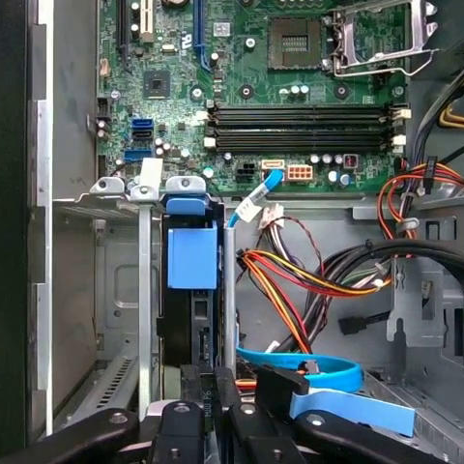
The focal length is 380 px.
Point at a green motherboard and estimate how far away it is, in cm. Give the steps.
Position in the image: (165, 79)
Edges: (100, 97), (405, 97)
Span in pixels = 405 - 100 = 305 px
Real span ≈ 24.1 cm
Depth = focal length × real span / span in pixels = 380 × 24.1 / 305 = 30.0 cm
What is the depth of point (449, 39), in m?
0.259
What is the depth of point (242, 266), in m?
0.300
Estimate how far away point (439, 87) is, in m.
0.305
